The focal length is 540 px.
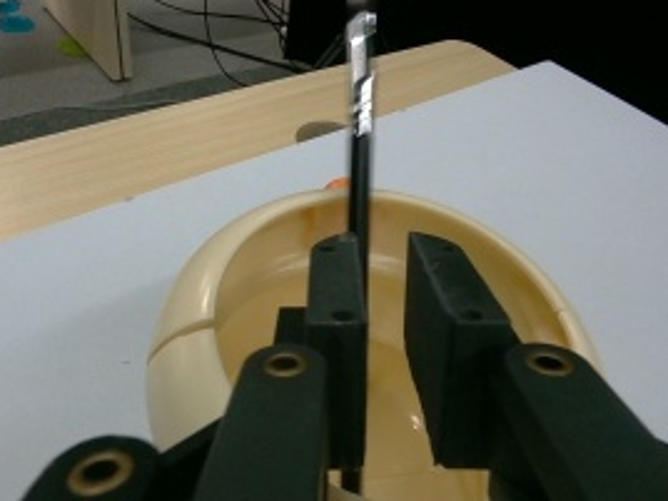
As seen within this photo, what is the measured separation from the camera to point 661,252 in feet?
1.027

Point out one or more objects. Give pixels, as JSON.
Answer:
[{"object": "stick", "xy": [362, 130]}]

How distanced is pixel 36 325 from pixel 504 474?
0.663 feet

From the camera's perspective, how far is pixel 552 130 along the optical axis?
0.395 meters

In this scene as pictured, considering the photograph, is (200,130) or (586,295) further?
(200,130)

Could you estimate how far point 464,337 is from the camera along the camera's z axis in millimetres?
74

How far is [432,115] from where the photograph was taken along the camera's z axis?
38.3 cm

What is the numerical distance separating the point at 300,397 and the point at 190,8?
2.197 metres

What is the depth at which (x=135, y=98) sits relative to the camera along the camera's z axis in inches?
61.50

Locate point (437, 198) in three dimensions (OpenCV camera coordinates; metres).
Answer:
(0.061, -0.031, 0.317)

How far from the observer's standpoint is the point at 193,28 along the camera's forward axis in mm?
1899

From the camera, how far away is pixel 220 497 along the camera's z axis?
5.0 centimetres

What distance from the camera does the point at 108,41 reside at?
5.014 feet

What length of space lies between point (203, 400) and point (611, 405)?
0.061 meters

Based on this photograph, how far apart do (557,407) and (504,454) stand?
1.3 cm

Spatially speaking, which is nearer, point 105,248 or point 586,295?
point 105,248

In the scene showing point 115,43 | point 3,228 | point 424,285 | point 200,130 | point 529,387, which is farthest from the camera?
point 115,43

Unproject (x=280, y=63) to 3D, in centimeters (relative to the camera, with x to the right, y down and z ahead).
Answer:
(-17.6, -61.7, 177.5)
